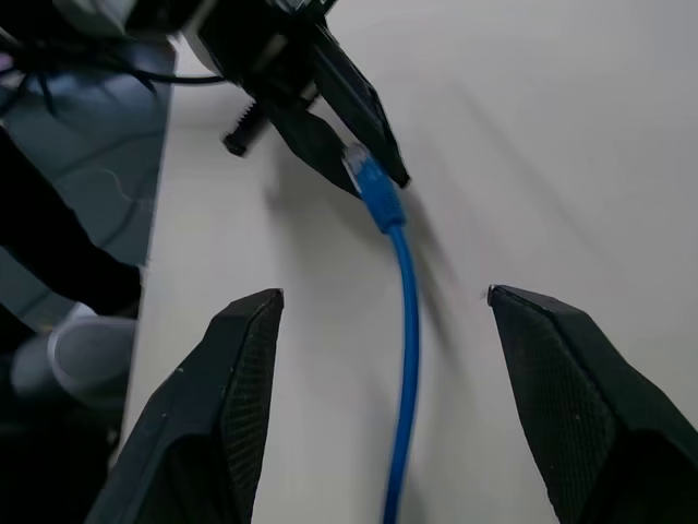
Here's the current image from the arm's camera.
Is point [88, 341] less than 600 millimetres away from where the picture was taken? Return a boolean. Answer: true
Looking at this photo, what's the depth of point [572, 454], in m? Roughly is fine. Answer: about 0.07 metres
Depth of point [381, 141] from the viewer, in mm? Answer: about 156 millimetres
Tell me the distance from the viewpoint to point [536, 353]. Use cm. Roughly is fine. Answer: about 8 centimetres
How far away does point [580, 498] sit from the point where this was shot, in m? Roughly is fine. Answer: about 0.06 metres
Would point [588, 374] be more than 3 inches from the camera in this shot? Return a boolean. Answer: false
